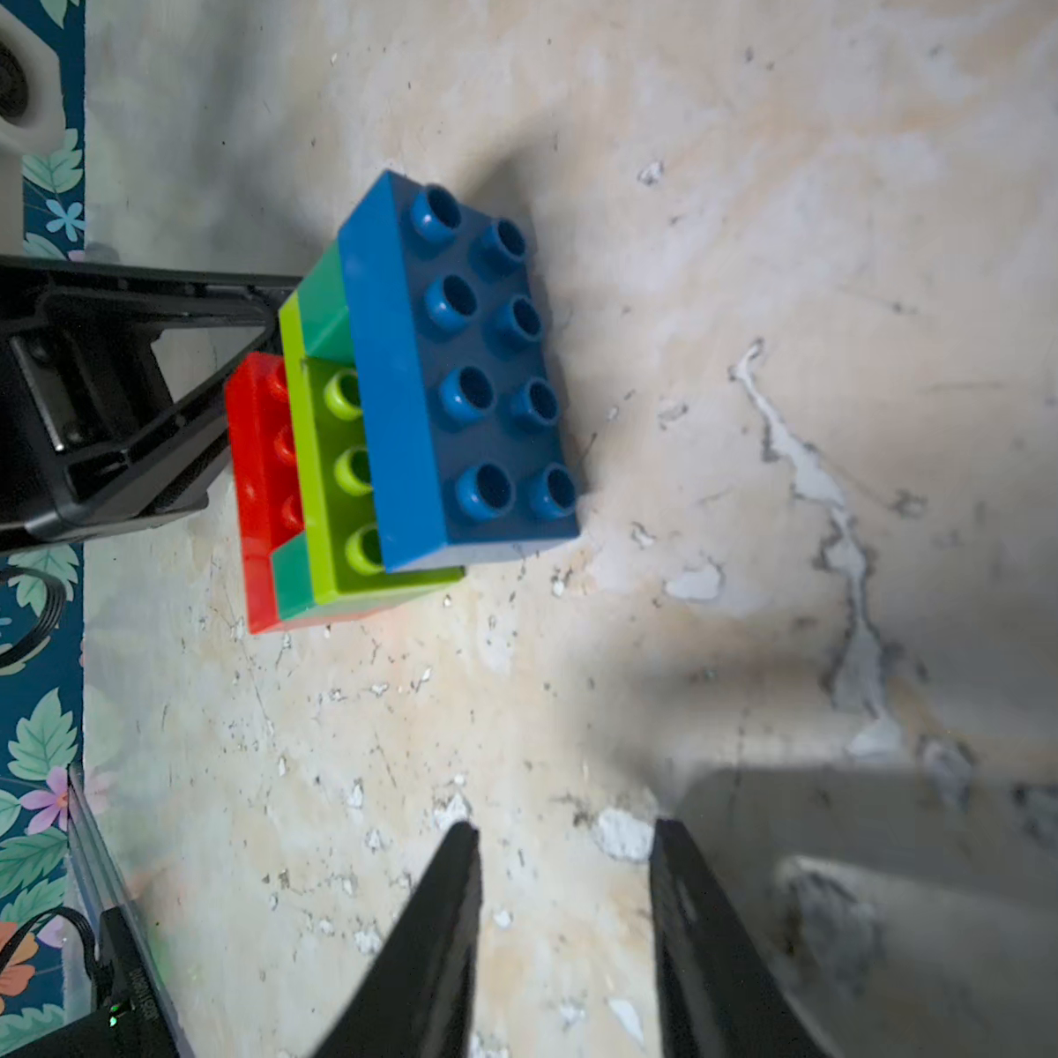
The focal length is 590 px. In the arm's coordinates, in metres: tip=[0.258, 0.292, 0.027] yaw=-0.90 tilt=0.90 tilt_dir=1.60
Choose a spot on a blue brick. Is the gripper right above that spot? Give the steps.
Blue brick: at (476, 490)
Spot straight below the gripper: (619, 817)
Error right in the picture ≈ -0.008 m
Error up in the picture ≈ 0.055 m
Picture right, in the arm's axes = (cos(yaw), sin(yaw)) = (cos(-0.90), sin(-0.90)) = (0.622, -0.783)
Picture up, in the arm's axes = (-sin(yaw), cos(yaw)) = (0.783, 0.622)
Move = error right × picture right + error up × picture up = -0.008 × (0.622, -0.783) + 0.055 × (0.783, 0.622) = (0.038, 0.040) m
Target = tip + move = (0.258, 0.292) + (0.038, 0.040) = (0.296, 0.332) m
Length of the move = √(0.038² + 0.040²) = 0.055 m
Lined up (within 0.02 m)? 0.055 ≥ 0.02, so no
